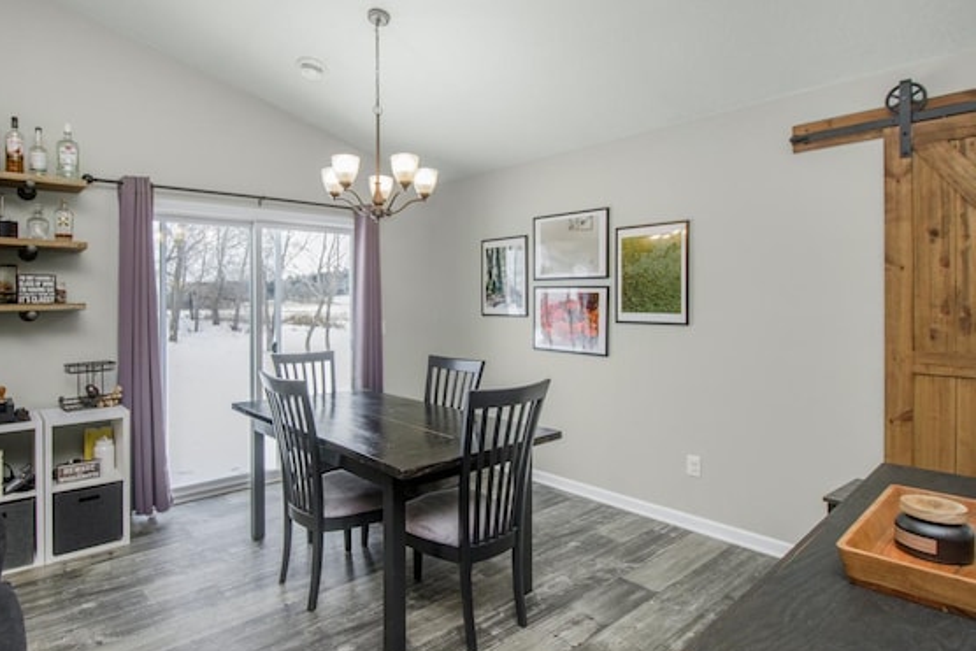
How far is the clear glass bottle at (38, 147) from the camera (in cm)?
321.3
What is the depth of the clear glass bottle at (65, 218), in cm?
334.0
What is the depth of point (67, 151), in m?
3.289
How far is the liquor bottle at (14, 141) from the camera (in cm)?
312.5
